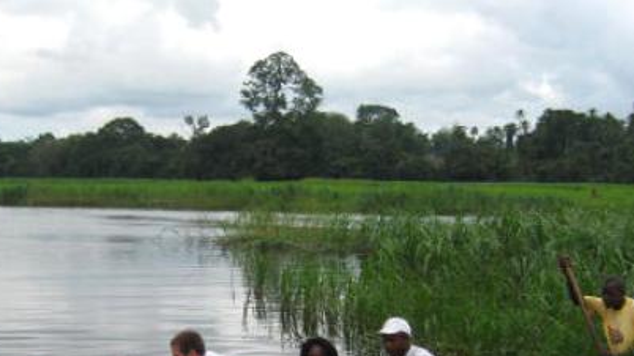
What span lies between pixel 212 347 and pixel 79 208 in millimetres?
45151

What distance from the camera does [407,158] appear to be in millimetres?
74382

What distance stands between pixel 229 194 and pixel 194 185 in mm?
8837

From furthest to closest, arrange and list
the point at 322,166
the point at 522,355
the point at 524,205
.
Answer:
the point at 322,166
the point at 524,205
the point at 522,355

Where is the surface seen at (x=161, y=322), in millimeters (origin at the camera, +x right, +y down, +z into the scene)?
(-2599, 2416, 18171)

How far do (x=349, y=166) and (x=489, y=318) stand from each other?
205 feet

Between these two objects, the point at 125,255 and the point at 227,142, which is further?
the point at 227,142

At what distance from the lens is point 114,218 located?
165 feet

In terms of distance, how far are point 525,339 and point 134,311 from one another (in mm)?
8898

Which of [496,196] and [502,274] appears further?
[496,196]

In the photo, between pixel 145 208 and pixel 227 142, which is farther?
pixel 227 142

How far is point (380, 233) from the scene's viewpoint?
61.0 feet

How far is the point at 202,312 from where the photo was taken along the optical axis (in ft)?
63.1

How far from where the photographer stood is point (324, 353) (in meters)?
9.53

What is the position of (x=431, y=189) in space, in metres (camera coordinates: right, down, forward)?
(4.29, 0.45, 41.40)

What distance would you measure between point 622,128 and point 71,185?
130 ft

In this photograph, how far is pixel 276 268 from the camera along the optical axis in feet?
78.8

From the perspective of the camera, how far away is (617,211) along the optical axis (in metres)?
18.3

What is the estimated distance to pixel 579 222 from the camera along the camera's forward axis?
1605 cm

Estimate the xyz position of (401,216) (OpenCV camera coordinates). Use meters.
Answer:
(1.50, 0.69, 19.54)

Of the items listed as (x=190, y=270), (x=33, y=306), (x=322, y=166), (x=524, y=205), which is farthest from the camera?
(x=322, y=166)

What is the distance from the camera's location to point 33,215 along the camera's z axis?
170 ft

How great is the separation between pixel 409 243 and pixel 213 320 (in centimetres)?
365
